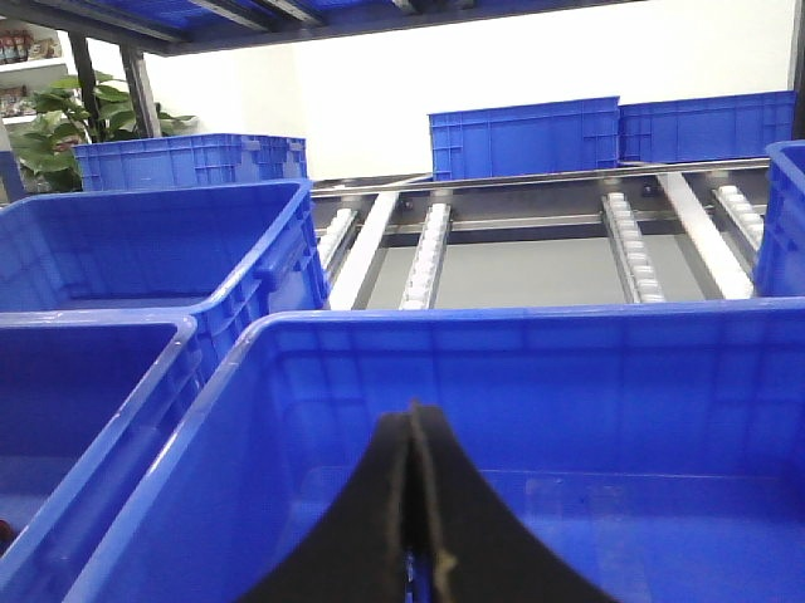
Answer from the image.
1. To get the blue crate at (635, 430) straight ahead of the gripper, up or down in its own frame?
down
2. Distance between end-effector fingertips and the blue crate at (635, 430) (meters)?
0.421 m
